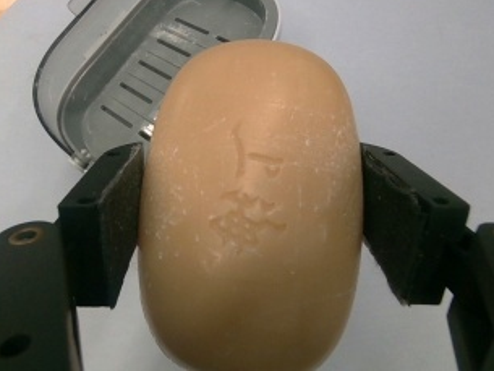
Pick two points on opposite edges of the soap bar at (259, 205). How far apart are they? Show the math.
Actual size ≈ 5.8 cm
Edges: (141, 205), (361, 205)
Apparent size = 361 - 141 = 220 px
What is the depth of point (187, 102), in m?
0.094
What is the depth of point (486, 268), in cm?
6.4
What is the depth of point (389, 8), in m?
0.224
